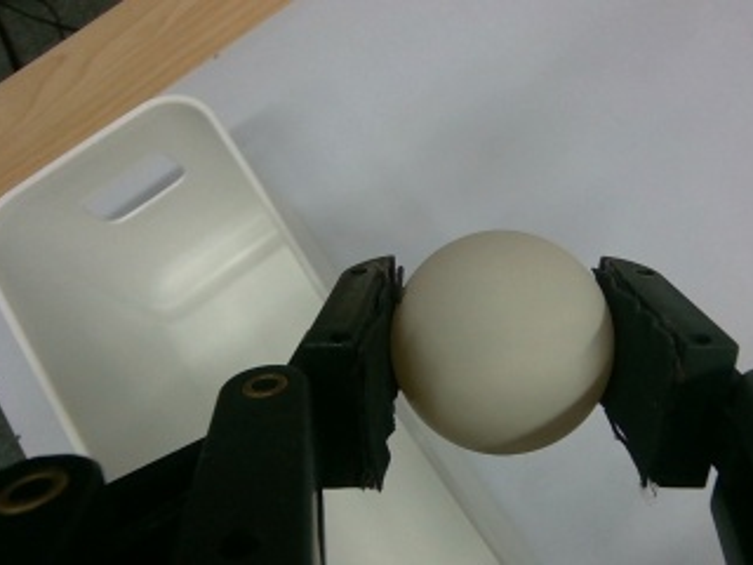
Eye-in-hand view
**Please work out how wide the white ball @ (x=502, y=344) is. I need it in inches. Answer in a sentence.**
In reality, the white ball @ (x=502, y=344) is 1.6 in wide.

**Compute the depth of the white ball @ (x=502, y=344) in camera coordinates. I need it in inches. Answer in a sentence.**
The distance between the camera and the white ball @ (x=502, y=344) comes out to 3.4 in.

